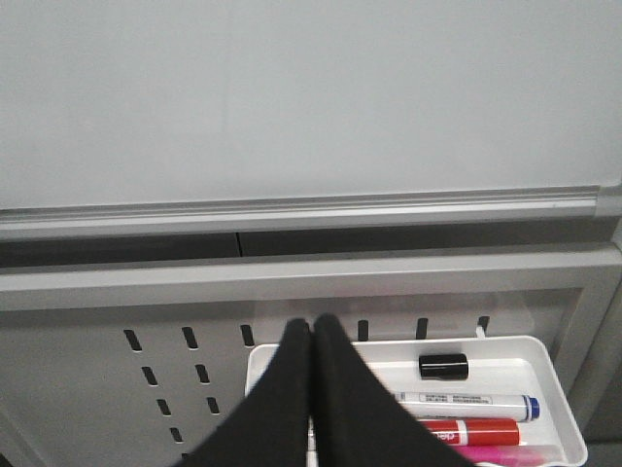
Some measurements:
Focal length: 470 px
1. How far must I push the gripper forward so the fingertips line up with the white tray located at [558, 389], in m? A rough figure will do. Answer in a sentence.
In the gripper's forward direction, the gap from the tips to the white tray located at [558, 389] measures 0.14 m.
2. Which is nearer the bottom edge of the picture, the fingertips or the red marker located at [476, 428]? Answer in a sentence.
The red marker located at [476, 428] is closer to the bottom edge than the fingertips.
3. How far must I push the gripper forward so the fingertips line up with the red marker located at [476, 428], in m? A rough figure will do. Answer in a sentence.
In the gripper's forward direction, the gap from the tips to the red marker located at [476, 428] measures 0.12 m.
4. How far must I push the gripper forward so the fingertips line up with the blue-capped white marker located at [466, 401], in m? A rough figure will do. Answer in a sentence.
In the gripper's forward direction, the gap from the tips to the blue-capped white marker located at [466, 401] measures 0.14 m.
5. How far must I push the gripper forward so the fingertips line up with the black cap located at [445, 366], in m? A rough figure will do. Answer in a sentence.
In the gripper's forward direction, the gap from the tips to the black cap located at [445, 366] measures 0.17 m.
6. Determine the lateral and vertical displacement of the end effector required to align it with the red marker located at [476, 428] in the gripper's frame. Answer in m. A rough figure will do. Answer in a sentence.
The in-plane displacement from the gripper axis to the red marker located at [476, 428] amounts to 0.10 m right and 0.14 m down.
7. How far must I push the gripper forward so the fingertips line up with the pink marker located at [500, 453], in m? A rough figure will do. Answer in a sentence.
In the gripper's forward direction, the gap from the tips to the pink marker located at [500, 453] measures 0.11 m.
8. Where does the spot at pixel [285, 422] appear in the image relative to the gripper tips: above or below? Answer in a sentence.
In the image, the spot at pixel [285, 422] is below the gripper tips.
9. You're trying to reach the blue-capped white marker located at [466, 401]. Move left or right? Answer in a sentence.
The lateral correction needed for the blue-capped white marker located at [466, 401] is to the right.
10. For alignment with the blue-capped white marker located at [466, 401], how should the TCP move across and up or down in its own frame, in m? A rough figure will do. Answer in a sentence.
To line the gripper up with the blue-capped white marker located at [466, 401] in its own frame, it should move 0.10 m right and 0.14 m down.
